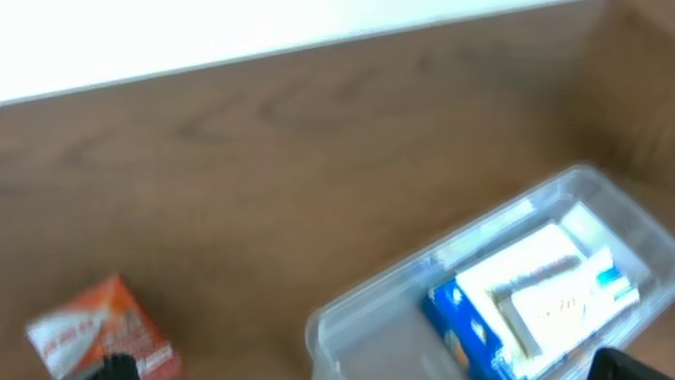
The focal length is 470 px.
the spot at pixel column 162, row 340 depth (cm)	34.3
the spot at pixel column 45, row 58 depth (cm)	47.9
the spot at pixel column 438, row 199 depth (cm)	52.1
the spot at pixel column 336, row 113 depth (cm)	58.2
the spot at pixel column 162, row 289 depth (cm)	40.1
